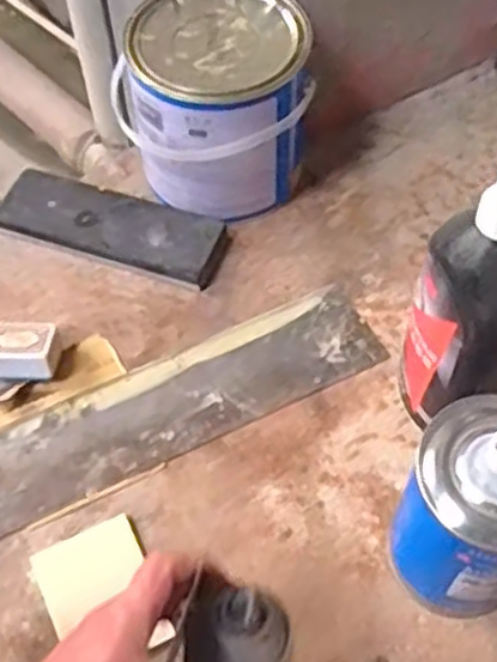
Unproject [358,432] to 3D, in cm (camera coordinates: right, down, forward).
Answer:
(8.8, 8.1, 68.2)

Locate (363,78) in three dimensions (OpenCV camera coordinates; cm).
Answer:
(11.4, -24.9, 84.6)

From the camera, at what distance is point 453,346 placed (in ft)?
1.864

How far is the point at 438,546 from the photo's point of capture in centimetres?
55.7

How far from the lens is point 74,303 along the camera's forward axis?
0.754 m

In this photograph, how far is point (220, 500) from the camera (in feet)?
2.154

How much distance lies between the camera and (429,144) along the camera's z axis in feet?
2.735

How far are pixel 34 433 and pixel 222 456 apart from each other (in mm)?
153

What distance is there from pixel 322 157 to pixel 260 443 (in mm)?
327

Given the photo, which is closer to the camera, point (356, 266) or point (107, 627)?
point (107, 627)

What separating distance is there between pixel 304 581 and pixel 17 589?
209mm

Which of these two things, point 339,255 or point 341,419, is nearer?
point 341,419

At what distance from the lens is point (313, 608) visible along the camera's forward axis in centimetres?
61.0

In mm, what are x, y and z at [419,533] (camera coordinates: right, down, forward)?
(114, 134, 567)

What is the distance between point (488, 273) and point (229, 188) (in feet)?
0.966

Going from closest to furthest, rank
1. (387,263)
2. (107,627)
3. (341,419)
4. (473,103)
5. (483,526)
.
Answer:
1. (107,627)
2. (483,526)
3. (341,419)
4. (387,263)
5. (473,103)

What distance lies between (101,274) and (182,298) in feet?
0.259

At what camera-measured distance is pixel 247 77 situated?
2.257 feet

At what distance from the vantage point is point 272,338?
2.411 ft

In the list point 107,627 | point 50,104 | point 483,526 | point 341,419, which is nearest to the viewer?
point 107,627

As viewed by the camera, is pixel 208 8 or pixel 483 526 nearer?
pixel 483 526

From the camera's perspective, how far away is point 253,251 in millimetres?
785
